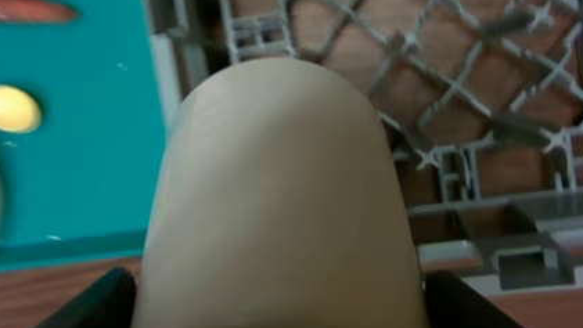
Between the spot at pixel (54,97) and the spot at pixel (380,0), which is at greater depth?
The spot at pixel (54,97)
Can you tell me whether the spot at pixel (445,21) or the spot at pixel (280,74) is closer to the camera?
The spot at pixel (280,74)
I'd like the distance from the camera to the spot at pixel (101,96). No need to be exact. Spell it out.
Thirty-one centimetres
